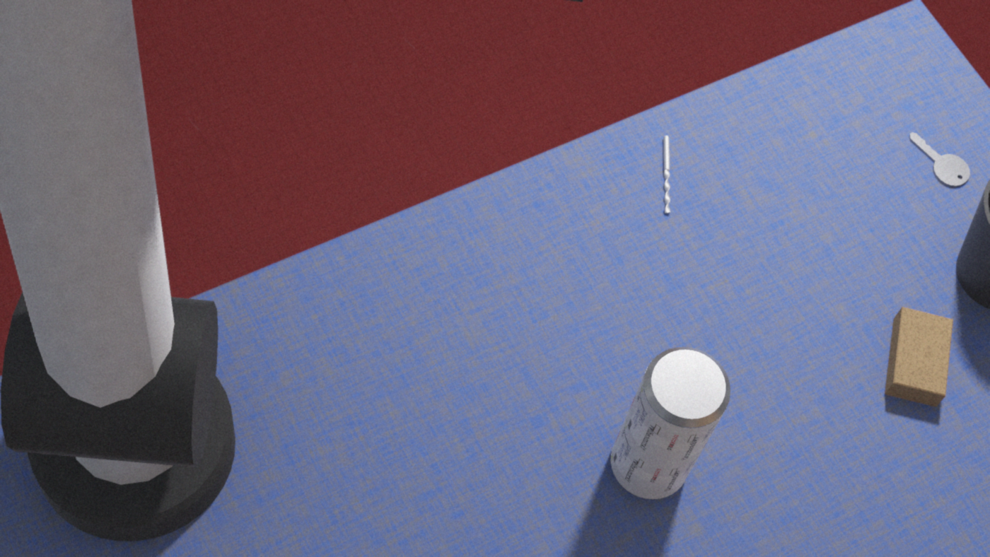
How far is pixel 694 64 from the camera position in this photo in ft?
6.940

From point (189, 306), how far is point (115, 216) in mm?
171

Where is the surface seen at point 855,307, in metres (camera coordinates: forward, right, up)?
(1.130, 0.260, -0.021)

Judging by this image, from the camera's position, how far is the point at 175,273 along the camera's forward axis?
6.222ft

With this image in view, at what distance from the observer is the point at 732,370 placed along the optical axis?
1097 millimetres

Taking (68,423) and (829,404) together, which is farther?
(829,404)

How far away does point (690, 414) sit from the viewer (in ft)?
3.053

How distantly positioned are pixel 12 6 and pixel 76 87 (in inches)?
2.20

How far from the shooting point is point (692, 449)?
968mm

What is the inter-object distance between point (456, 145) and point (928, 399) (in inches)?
40.41

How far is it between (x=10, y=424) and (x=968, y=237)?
0.662m

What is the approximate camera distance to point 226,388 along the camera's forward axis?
105.5cm

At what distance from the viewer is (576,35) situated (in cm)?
211.9

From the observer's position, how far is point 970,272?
1122mm

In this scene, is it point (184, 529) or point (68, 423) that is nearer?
point (68, 423)

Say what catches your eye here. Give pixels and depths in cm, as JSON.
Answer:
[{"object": "box", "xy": [918, 357], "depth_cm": 109.2}]

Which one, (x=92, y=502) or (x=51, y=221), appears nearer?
(x=51, y=221)

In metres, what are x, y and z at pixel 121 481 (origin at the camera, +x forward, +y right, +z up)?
(0.976, -0.232, -0.127)
